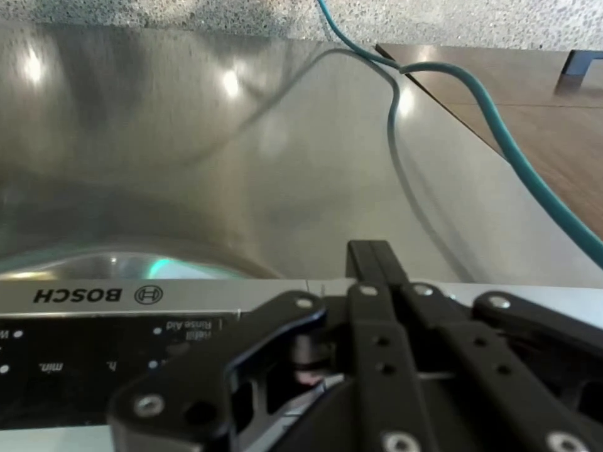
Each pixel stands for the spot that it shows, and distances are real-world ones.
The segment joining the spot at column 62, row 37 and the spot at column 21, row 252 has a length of 53.1 cm.
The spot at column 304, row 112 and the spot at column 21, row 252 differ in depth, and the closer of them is the spot at column 21, row 252.
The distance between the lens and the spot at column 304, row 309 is 11.9 cm.
